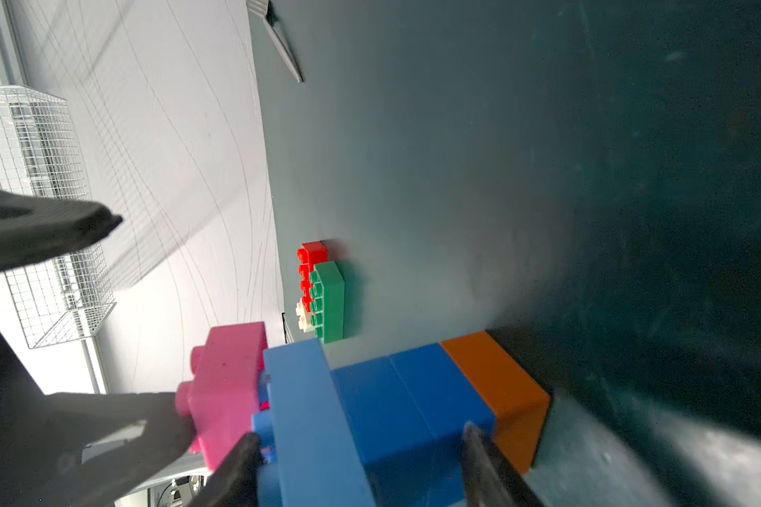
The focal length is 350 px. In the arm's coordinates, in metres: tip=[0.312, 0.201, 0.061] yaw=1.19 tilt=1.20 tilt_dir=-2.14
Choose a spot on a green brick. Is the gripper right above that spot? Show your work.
Green brick: at (327, 279)
Where the gripper would land: (352, 455)
Gap right in the picture ≈ -0.184 m
Gap up in the picture ≈ -0.022 m (measured parallel to the ground, though from here the point appears above the landing spot)
Picture right, in the arm's axes = (cos(yaw), sin(yaw)) = (cos(1.19), sin(1.19)) = (0.372, 0.928)
Picture up, in the arm's axes = (-sin(yaw), cos(yaw)) = (-0.928, 0.372)
Move = gap right · picture right + gap up · picture up = -0.184 · (0.372, 0.928) + (-0.022) · (-0.928, 0.372) = (-0.048, -0.179) m
Target = tip + move = (0.312, 0.201) + (-0.048, -0.179) = (0.264, 0.022) m
Length of the move = √((-0.048)² + (-0.179)²) = 0.185 m
Lined up (within 0.02 m)? 0.185 ≥ 0.02, so no
